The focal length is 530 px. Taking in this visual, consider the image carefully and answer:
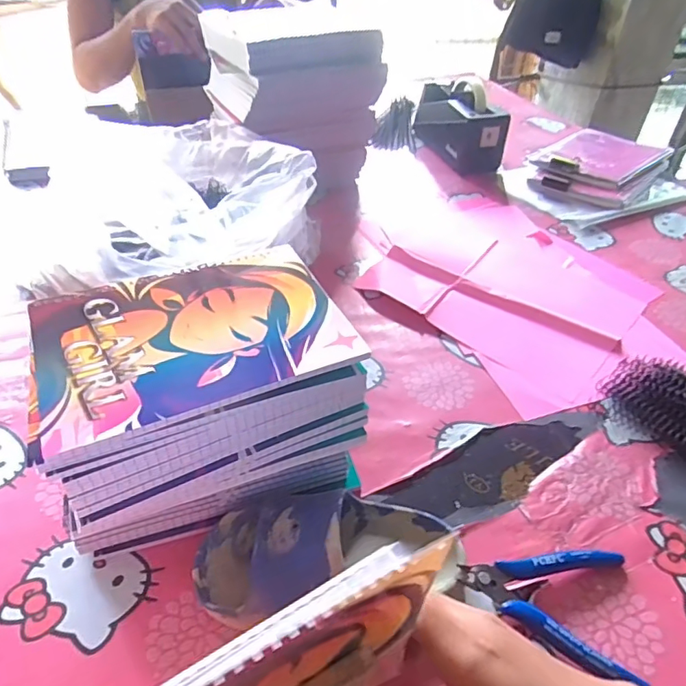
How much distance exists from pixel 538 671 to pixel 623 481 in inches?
9.44

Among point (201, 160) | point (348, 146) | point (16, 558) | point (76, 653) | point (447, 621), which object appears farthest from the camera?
point (348, 146)

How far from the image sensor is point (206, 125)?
2.111 ft

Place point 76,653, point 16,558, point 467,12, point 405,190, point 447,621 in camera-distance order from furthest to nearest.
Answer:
point 467,12 → point 405,190 → point 16,558 → point 76,653 → point 447,621

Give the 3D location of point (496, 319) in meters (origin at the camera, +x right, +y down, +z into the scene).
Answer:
(0.167, -0.026, 0.576)

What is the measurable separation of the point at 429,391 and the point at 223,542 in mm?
234

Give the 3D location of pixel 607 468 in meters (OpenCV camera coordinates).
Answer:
(0.220, 0.105, 0.439)

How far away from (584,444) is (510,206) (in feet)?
1.467

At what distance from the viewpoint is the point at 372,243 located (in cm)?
69.7

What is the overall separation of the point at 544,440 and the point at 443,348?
139 mm

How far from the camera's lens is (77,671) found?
321 mm

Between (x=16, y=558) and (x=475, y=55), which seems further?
(x=475, y=55)

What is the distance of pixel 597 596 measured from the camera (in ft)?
1.192

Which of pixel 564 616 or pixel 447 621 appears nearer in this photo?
pixel 447 621

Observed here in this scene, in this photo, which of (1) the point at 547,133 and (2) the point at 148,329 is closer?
(2) the point at 148,329

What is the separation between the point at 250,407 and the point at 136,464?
7.4 centimetres

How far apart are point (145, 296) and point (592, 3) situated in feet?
6.947

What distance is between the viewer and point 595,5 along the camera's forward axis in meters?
1.835

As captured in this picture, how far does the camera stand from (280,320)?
1.209ft

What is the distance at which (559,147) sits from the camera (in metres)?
0.932

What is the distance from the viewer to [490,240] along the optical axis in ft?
2.309

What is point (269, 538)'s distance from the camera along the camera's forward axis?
0.338 m

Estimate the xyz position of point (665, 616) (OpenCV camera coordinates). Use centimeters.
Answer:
(21.6, 18.3, 35.4)
